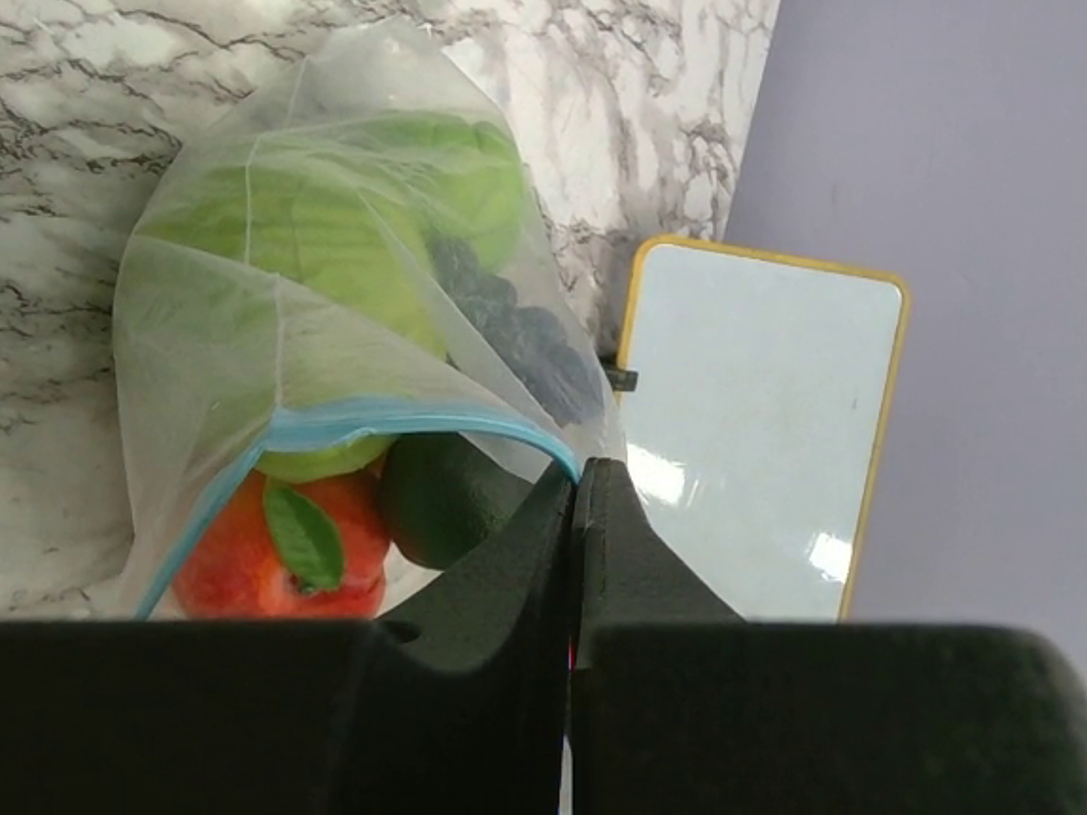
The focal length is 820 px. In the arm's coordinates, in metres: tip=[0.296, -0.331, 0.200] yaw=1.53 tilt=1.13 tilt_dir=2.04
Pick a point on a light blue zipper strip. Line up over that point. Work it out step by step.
Light blue zipper strip: at (314, 428)
Spot straight below the gripper: (1, 309)
Offset right in the picture ≈ -0.015 m, after correcting for the viewing angle (in raw pixels, the point is right of the landing spot)
Offset up in the picture ≈ 0.004 m
Picture right, in the arm's axes = (cos(yaw), sin(yaw)) = (cos(1.53), sin(1.53)) = (0.041, 0.999)
Picture up, in the arm's axes = (-sin(yaw), cos(yaw)) = (-0.999, 0.041)
Move = offset right × picture right + offset up × picture up = -0.015 × (0.041, 0.999) + 0.004 × (-0.999, 0.041) = (-0.005, -0.015) m
New position = tip + move = (0.296, -0.331) + (-0.005, -0.015) = (0.291, -0.346) m
Distance to move = √((-0.005)² + (-0.015)²) = 0.016 m
Lined up before moving (within 0.02 m)? 0.016 < 0.02, so yes
